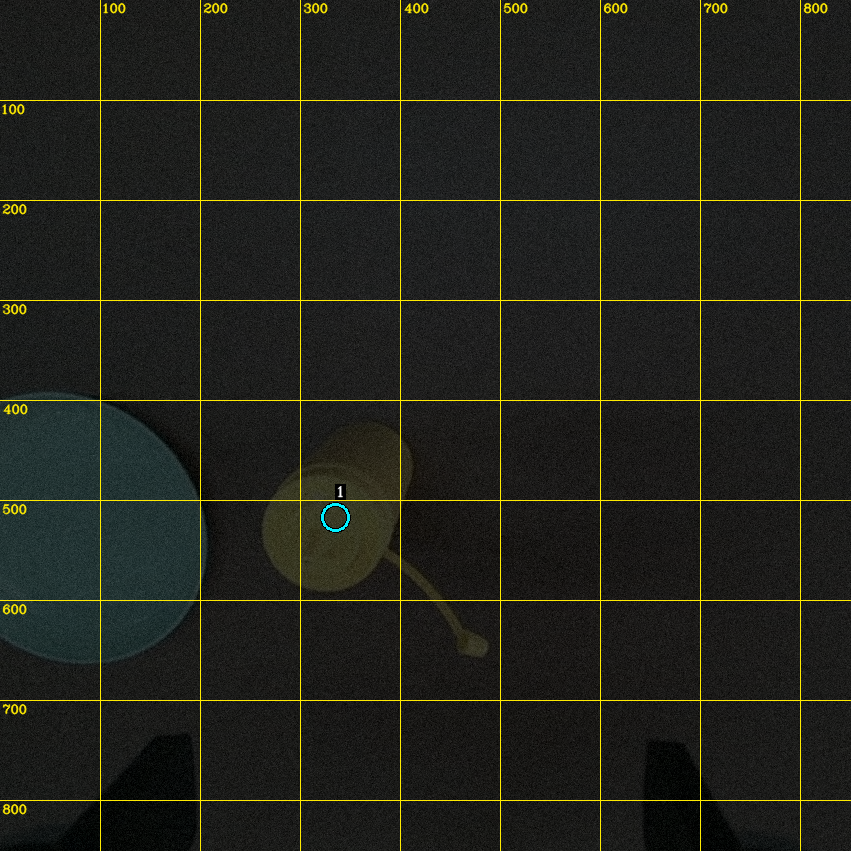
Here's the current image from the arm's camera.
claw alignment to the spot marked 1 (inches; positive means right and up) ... -2.2, +0.6
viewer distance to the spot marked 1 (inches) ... 14.8
